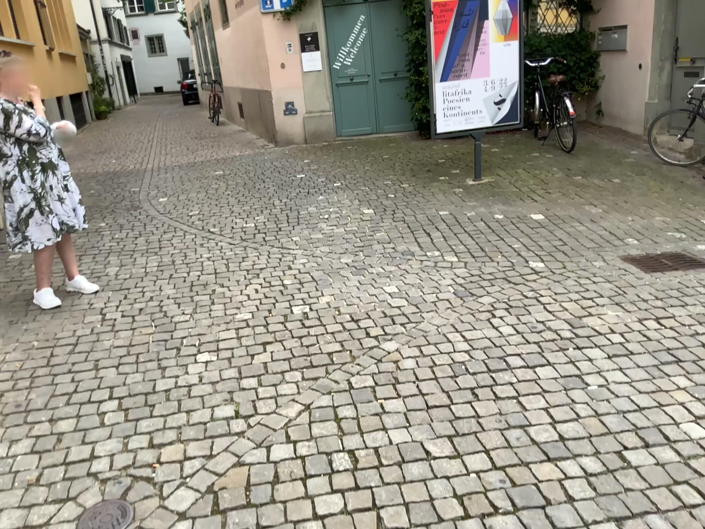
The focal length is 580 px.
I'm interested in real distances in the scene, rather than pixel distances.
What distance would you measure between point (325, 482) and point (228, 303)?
186cm

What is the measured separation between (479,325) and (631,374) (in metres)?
0.84

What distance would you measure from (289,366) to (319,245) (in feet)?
6.63

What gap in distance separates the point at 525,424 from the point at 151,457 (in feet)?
5.03

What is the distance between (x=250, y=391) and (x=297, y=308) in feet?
3.12

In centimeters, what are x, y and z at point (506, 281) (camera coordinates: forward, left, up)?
(394, -108, -11)

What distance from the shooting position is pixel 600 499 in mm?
2021

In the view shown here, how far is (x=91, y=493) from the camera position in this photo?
7.07 feet

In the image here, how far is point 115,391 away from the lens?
2.82 metres

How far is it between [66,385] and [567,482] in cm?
233

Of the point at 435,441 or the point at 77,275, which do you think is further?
the point at 77,275

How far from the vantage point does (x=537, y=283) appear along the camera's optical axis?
3873mm

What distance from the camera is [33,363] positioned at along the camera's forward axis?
313 cm

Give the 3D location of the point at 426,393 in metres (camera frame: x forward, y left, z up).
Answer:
(2.69, -0.37, -0.59)

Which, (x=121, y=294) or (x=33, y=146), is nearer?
(x=33, y=146)

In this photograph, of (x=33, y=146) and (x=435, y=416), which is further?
(x=33, y=146)

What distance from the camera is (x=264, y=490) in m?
2.12

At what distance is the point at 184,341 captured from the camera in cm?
329

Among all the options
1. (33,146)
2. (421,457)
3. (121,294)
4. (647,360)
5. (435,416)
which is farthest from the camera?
(121,294)

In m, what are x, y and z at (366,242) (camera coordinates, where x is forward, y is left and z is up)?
(4.89, -0.17, 0.19)

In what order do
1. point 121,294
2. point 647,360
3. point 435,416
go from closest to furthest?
point 435,416
point 647,360
point 121,294

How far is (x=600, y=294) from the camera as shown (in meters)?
3.65

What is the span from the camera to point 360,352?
3.09m
